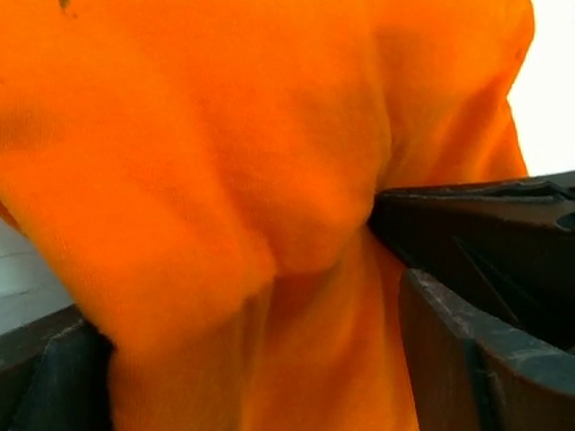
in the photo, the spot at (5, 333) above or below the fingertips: below
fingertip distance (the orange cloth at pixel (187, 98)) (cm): 5.4
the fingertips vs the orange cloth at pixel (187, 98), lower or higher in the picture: lower
